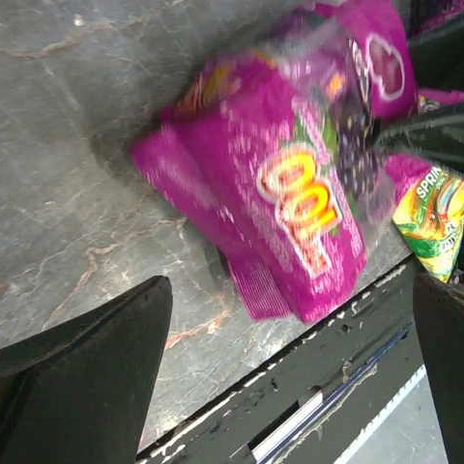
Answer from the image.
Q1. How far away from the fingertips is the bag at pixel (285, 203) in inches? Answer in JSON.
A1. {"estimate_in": 2.0}

